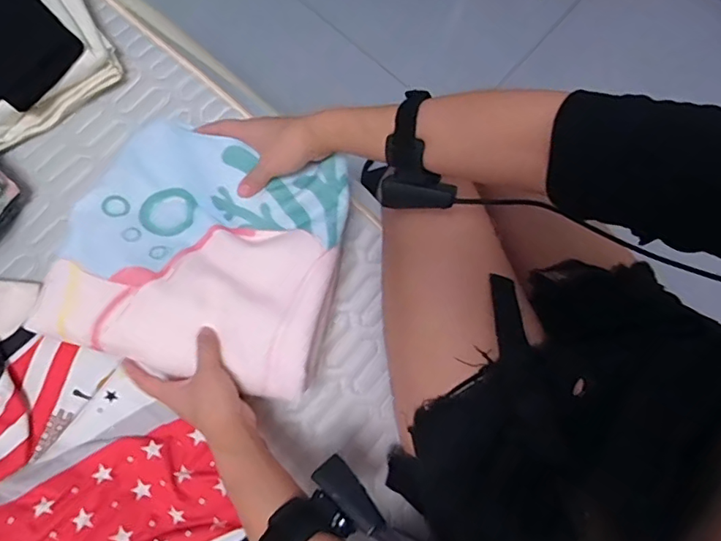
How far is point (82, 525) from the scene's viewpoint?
0.541 m

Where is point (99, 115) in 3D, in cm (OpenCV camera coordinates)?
(-34.4, -20.4, 68.5)

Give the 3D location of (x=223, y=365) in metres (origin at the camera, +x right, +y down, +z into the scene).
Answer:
(-0.131, 0.091, 0.499)

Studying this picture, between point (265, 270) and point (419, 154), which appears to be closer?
point (419, 154)

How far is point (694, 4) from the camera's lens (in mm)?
1274

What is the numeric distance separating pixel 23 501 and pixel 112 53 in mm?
526

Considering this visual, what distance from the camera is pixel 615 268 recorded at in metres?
0.552

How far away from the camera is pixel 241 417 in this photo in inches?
18.84

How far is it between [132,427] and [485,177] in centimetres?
46.6

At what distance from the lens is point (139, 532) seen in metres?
0.550

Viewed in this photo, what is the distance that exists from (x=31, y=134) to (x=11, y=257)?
0.511 ft

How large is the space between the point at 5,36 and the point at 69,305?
1.105 feet

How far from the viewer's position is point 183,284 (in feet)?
1.766

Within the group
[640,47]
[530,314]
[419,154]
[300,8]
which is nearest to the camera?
[419,154]

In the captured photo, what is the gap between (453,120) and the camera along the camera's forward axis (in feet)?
1.380

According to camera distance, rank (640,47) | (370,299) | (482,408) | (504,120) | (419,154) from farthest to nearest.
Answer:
(640,47), (370,299), (482,408), (419,154), (504,120)

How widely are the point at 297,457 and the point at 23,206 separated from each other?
45.5 cm

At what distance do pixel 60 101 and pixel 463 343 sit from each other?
1.869ft

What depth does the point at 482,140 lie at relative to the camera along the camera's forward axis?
413 millimetres

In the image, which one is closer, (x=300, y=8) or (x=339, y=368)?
(x=339, y=368)

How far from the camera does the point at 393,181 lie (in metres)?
0.491

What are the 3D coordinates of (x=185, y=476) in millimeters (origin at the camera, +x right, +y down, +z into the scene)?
(-192, 226, 571)

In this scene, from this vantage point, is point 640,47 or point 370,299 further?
point 640,47
